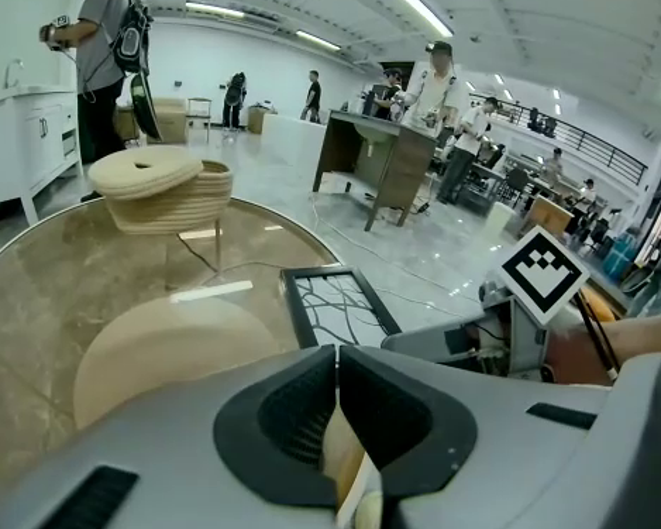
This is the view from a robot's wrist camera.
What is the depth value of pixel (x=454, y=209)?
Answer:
The depth is 287.8 centimeters.
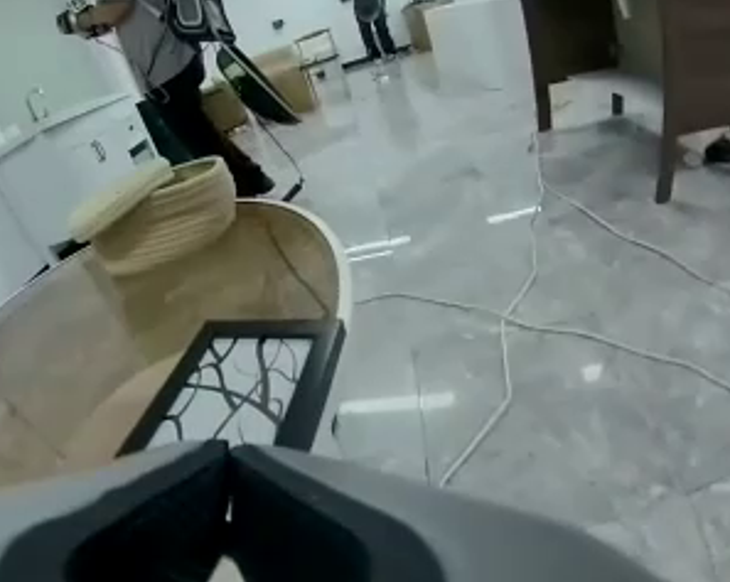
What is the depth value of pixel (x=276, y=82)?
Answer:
The depth is 317.3 centimeters.
